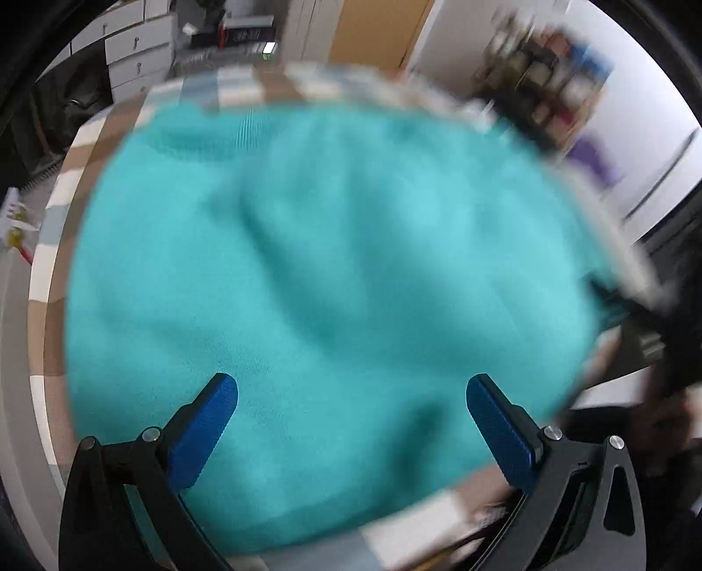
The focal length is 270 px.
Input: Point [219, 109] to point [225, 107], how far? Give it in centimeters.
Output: about 0.9cm
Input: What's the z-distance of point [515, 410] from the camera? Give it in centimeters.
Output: about 7.8cm
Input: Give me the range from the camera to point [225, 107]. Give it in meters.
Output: about 0.248m
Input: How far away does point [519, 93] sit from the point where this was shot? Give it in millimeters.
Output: about 791mm
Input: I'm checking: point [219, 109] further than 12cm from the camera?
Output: yes
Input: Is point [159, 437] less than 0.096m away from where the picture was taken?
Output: yes
